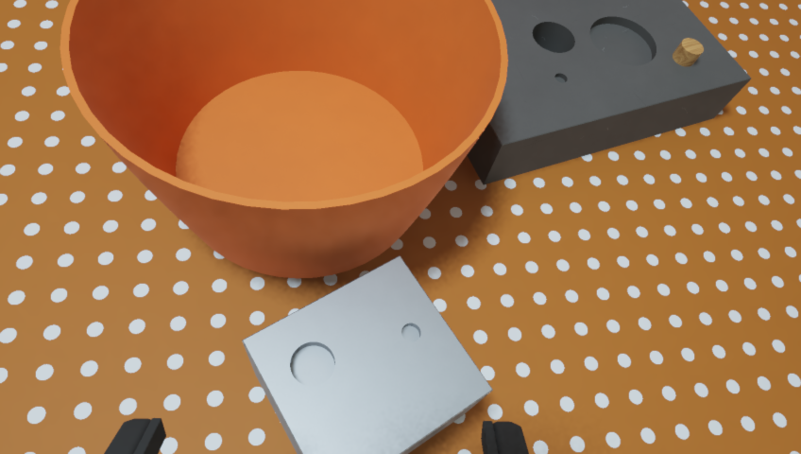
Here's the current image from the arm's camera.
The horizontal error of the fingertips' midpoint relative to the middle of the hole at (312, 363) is 46 mm.
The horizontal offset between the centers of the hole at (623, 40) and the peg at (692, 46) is 46 mm.
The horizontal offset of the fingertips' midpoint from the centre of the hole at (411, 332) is 72 mm.
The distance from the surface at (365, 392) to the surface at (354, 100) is 226 mm.
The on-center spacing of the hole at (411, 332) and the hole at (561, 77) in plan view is 223 mm.
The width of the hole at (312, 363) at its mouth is 20 mm.
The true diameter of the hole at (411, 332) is 9 mm.
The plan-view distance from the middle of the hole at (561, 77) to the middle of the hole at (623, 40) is 71 mm.
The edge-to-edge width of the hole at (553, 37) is 32 mm.
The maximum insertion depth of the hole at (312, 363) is 6 mm.
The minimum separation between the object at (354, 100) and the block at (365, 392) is 15 mm.
